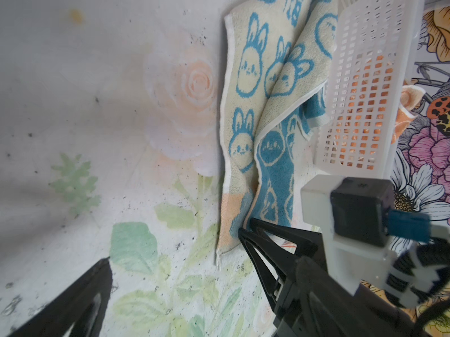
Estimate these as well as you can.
> I'm aiming for the towel at [280, 33]: left or right from here?
right
> Estimate the left/right move needed to align the gripper with the white basket at [378, 25]. Answer in centimetres. No need to be exact.
right: 27 cm
> how far is the white basket at [378, 25] off the gripper line vertically in the hand cam
Answer in centimetres. No need to be exact.
up: 13 cm
> How much higher or lower than the tool line is the towel at [280, 33], as seen by the wrist camera in centimetres? No need to be exact.
up: 11 cm
